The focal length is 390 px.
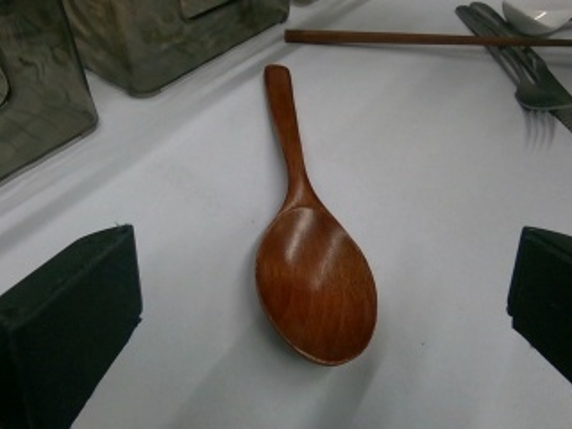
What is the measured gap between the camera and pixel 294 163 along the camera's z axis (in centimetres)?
17.8

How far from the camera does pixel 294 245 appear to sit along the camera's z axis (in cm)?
14.3

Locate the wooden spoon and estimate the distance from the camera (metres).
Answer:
[313,269], 0.137 metres

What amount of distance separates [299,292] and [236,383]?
0.115ft

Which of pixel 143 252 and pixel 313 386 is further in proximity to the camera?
pixel 143 252

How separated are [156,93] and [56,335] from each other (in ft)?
0.60

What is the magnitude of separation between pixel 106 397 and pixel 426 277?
0.400 ft

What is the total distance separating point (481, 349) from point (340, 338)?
5.8cm

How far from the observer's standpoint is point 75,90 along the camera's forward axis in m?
0.17

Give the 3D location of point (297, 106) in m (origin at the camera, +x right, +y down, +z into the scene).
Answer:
(0.007, -0.062, 0.223)

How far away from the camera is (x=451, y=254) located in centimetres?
16.5

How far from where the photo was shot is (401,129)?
219mm

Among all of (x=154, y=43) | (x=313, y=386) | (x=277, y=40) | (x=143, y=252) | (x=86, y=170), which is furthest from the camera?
(x=277, y=40)

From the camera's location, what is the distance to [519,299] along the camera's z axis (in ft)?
0.26

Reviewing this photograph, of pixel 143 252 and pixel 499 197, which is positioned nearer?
pixel 143 252

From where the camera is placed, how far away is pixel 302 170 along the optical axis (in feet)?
0.57

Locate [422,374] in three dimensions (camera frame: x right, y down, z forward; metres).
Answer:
(0.047, 0.055, 0.131)

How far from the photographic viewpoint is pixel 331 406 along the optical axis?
0.401 ft
